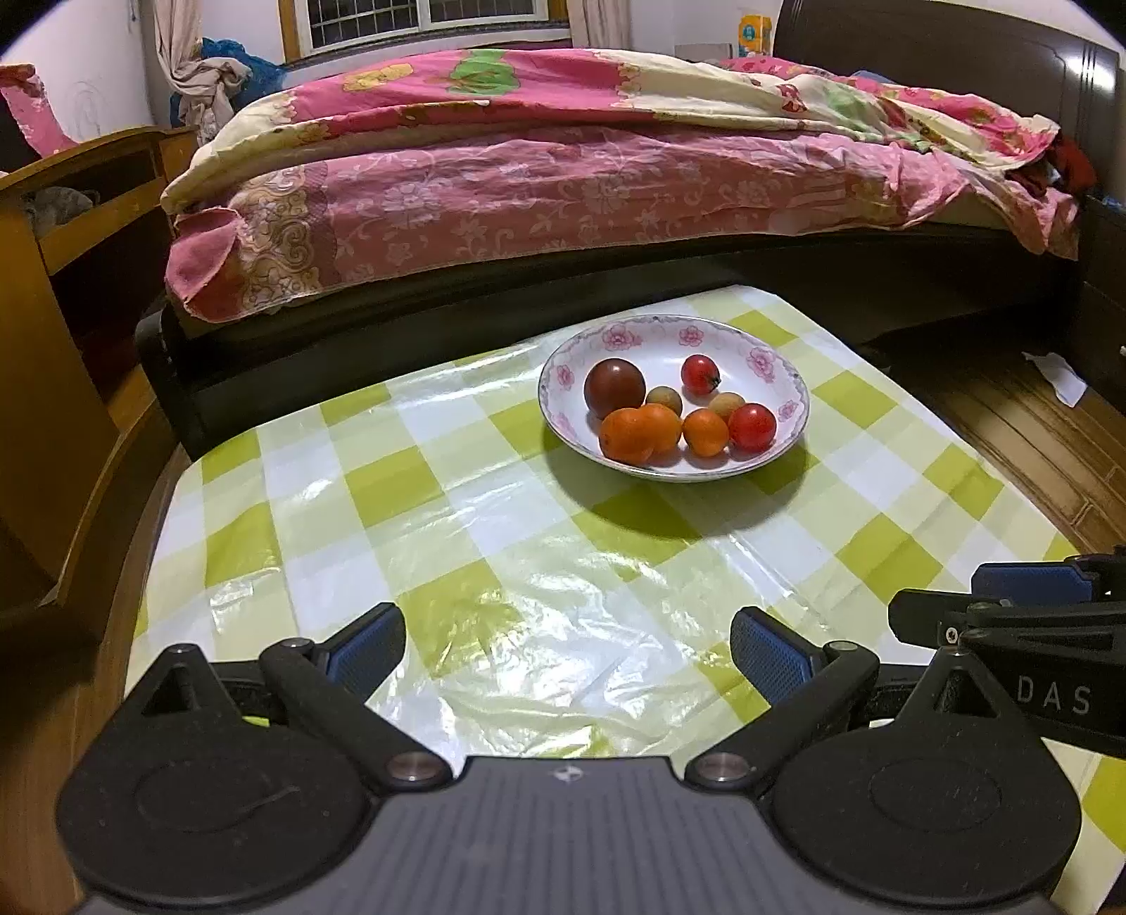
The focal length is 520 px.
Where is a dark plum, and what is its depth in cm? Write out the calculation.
Position in the image: (614, 388)
Opposite edges: (584, 395), (642, 376)
Size in the image = sqrt((642 - 584)**2 + (395 - 376)**2) = 61 px
True size ~ 4.0 cm
Distance = focal length * true size / size in the image = 520 * 4.0 / 61 = 34.1 cm
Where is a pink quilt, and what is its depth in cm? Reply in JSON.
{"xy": [563, 162], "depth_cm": 37.4}
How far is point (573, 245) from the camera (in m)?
0.409
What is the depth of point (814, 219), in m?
0.471
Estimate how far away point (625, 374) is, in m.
0.328
